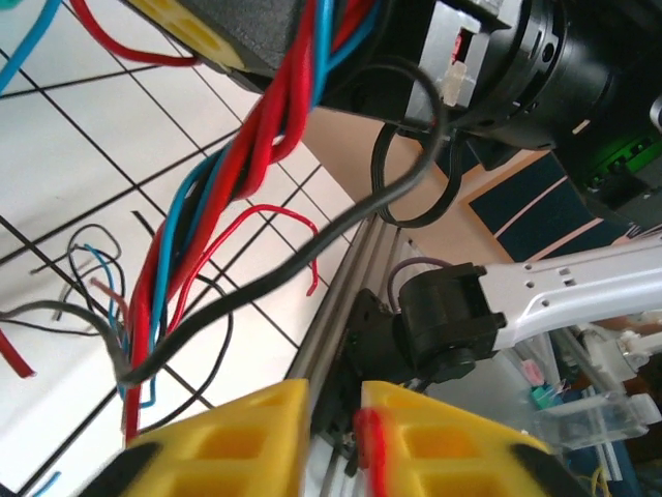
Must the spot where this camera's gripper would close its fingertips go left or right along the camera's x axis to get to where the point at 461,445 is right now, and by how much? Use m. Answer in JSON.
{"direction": "right", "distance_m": 0.022}

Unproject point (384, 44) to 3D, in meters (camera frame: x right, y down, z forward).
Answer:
(0.012, -0.046, 0.090)

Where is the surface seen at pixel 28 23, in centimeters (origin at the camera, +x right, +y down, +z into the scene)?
(-25.0, -18.9, 33.8)

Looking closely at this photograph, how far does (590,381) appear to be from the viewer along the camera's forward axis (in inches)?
43.22

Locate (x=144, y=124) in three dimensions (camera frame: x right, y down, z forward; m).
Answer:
(-0.172, -0.117, 0.378)

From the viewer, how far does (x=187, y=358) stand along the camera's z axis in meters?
0.293

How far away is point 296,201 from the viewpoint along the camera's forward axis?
0.499 metres

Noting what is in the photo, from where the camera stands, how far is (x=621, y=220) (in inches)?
7.23

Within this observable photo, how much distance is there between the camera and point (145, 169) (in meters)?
0.353

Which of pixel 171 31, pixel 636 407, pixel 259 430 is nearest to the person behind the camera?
pixel 259 430

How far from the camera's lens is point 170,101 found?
419 mm

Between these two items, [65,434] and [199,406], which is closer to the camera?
[65,434]

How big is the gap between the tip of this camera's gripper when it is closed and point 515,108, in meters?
0.118

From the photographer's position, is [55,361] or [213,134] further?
[213,134]

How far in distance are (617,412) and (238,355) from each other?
0.615 m

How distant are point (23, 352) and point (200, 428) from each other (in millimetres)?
216

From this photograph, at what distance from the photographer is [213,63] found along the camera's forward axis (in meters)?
0.117

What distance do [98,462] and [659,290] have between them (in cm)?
40.7

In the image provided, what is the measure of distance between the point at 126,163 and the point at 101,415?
0.665 feet

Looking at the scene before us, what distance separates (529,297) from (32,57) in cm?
44.1

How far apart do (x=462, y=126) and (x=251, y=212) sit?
298mm

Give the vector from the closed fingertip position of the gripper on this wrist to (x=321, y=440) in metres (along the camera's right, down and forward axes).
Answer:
(-0.008, 0.125, 0.249)

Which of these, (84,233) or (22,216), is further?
(84,233)

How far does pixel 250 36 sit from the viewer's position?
83 mm

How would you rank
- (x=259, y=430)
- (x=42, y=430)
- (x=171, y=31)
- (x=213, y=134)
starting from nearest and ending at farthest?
(x=259, y=430), (x=171, y=31), (x=42, y=430), (x=213, y=134)

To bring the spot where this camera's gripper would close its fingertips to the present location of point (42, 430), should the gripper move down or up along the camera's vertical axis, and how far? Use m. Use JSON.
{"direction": "down", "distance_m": 0.060}

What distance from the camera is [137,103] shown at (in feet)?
1.261
